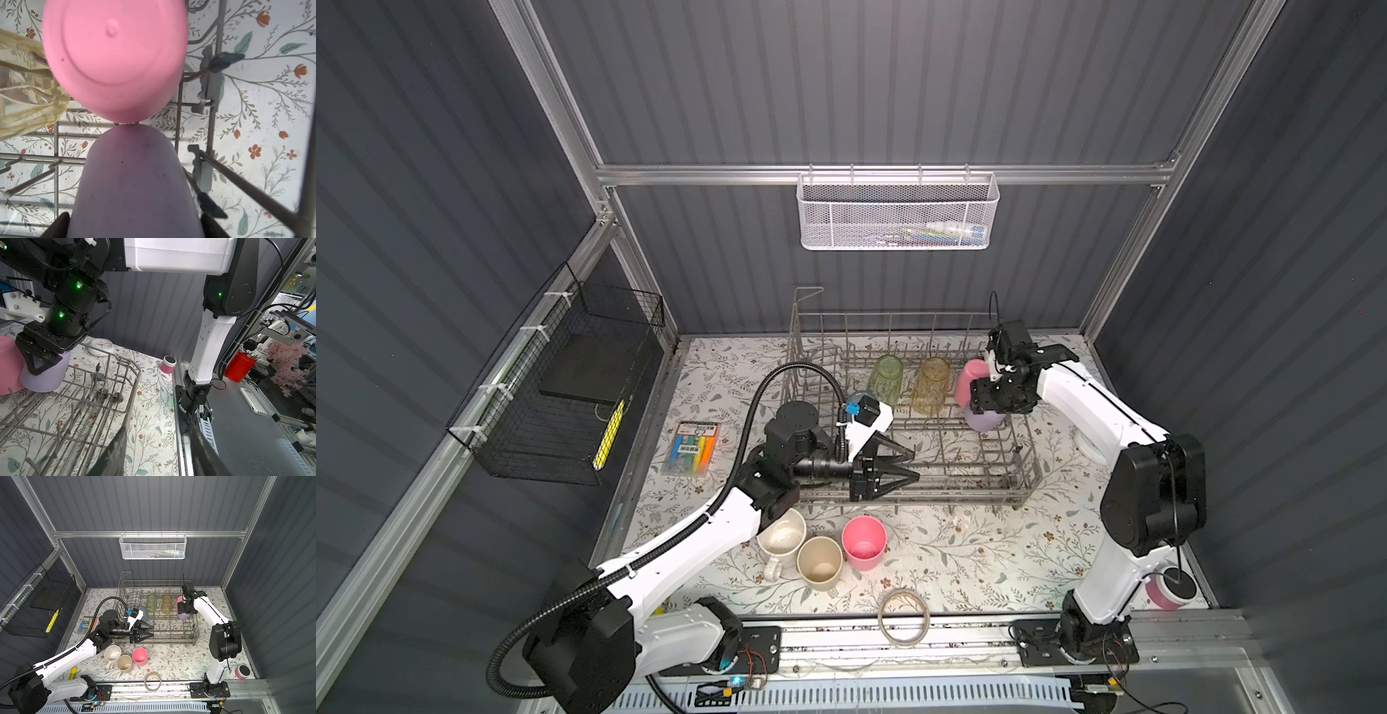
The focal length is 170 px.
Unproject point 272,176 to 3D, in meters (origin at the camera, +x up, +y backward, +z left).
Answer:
(-0.069, -0.233, -0.145)

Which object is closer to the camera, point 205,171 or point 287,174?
point 205,171

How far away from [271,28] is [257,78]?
5.6 centimetres

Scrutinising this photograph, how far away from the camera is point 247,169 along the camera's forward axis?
230 millimetres

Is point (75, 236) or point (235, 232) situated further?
point (235, 232)

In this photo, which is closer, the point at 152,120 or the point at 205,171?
the point at 205,171

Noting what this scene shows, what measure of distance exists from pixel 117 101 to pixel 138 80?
1.2 cm

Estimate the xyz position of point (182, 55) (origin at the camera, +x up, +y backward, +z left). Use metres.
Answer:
(0.024, -0.069, -0.009)

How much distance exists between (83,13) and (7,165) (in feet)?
0.790

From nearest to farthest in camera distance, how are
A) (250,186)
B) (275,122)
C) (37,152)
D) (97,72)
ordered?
1. (97,72)
2. (250,186)
3. (37,152)
4. (275,122)

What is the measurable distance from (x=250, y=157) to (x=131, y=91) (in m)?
0.214

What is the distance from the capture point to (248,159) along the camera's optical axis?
229 millimetres

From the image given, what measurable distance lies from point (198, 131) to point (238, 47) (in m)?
0.107

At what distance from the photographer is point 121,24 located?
0.063 metres

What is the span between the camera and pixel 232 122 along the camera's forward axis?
225mm

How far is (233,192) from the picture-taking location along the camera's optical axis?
0.753 ft

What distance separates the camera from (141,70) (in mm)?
65

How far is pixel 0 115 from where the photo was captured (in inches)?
3.41

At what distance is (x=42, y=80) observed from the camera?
0.384ft

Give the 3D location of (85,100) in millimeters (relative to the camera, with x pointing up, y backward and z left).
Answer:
(7, -66, 30)

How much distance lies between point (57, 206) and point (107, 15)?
9.36 inches

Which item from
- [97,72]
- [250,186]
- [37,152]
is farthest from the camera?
[37,152]

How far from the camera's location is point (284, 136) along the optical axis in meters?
0.232
